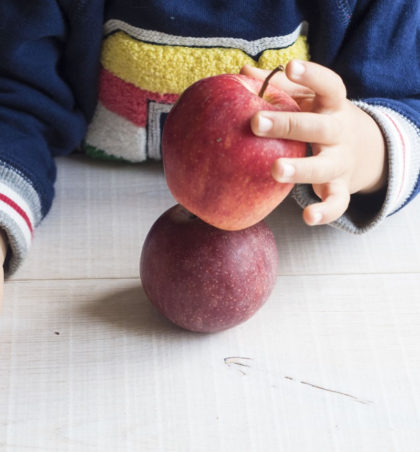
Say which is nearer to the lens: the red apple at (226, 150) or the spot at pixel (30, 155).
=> the red apple at (226, 150)
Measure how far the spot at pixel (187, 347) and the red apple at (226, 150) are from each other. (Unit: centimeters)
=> about 14.9 centimeters
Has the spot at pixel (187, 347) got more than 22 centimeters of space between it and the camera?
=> yes
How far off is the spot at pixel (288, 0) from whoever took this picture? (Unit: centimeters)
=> about 57.4 centimeters
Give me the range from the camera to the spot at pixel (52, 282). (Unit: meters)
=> about 0.545 meters
